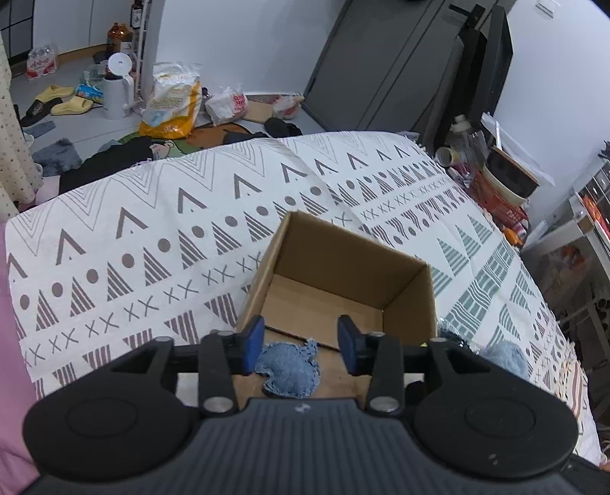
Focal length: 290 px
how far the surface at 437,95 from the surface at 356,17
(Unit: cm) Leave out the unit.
89.5

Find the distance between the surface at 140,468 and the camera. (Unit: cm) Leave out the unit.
3.5

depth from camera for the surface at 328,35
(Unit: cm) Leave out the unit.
122.0

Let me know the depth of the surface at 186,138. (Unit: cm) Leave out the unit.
106.0

